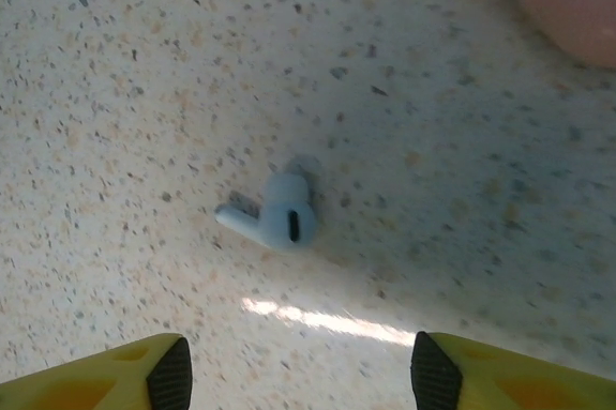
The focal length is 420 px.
### tell me up or down in the wrist image to point at the loose earbud at (279, 213)
Reply in plain English.
Up, in the image.

### Question for the scene: gripper goes 13mm ahead in its facing direction — is the loose earbud at (279, 213) still beyond it? (yes/no)
yes

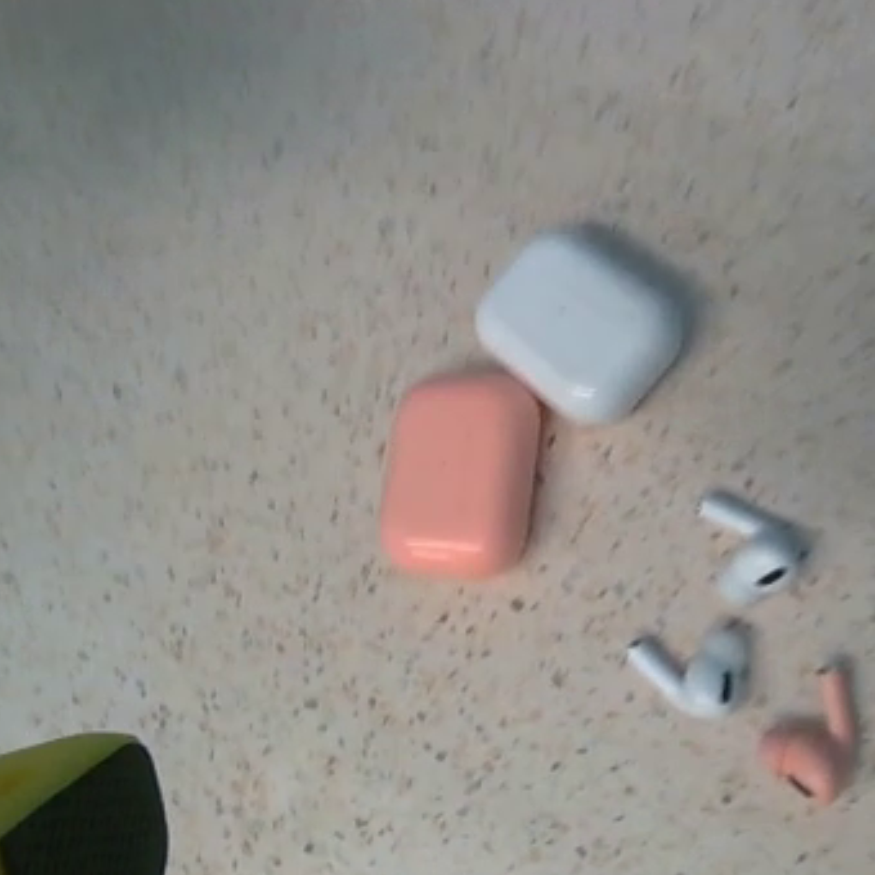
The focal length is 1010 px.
### Question for the scene: gripper goes 100mm ahead in its facing direction — is the white charging case at (577, 322) still beyond it? (yes/no)
yes

